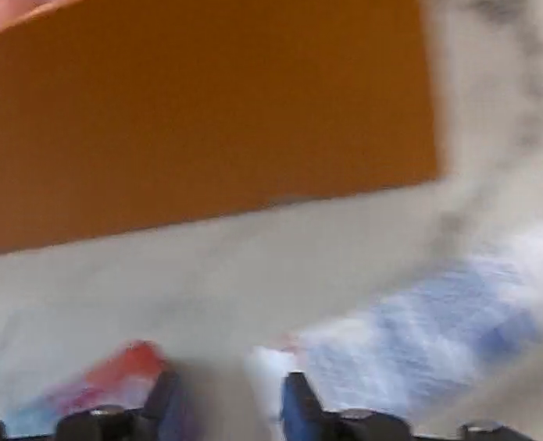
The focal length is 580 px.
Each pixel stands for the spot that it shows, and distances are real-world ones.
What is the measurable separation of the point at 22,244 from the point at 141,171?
0.089 meters

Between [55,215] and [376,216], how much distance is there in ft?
0.435

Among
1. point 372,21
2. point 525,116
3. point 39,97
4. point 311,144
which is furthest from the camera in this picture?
point 525,116

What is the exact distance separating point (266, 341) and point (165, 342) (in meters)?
0.041

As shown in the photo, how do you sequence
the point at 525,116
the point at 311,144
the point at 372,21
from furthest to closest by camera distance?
the point at 525,116
the point at 311,144
the point at 372,21

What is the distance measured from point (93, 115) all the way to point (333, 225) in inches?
3.86

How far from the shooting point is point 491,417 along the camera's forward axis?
0.556 ft

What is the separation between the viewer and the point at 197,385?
0.205 m

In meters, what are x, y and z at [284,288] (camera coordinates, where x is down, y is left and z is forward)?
(0.025, -0.005, 0.216)

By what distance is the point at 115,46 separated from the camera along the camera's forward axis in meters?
0.164

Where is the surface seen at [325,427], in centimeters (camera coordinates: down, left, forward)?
(3.6, -1.0, 9.7)

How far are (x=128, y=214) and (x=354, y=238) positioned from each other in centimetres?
9.3

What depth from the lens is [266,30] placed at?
0.526 ft

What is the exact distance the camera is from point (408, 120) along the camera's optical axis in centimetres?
19.2

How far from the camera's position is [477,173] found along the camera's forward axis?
0.718ft

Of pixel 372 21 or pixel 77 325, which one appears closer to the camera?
pixel 372 21

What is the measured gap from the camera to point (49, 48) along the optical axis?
0.162 m

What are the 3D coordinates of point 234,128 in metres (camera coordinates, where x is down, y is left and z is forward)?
(-0.031, 0.012, 0.195)

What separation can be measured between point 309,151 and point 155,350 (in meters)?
0.088

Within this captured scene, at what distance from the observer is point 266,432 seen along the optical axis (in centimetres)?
18.9

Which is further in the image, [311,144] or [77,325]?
[77,325]

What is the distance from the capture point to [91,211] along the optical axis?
0.778 ft

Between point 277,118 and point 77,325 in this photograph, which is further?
point 77,325
